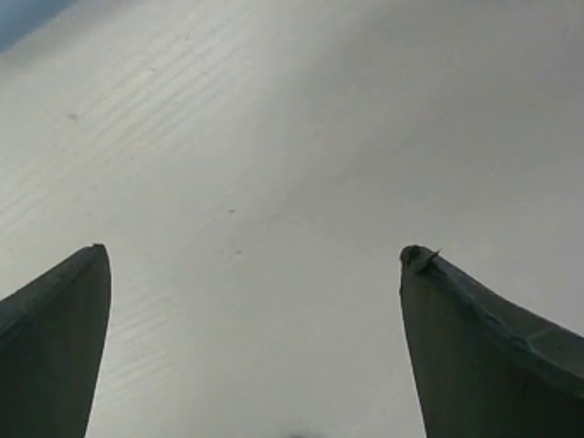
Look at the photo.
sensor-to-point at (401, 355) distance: 0.307 meters
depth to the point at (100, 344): 0.143 meters
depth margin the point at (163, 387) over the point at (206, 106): 0.092 meters
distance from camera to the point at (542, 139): 0.240 meters
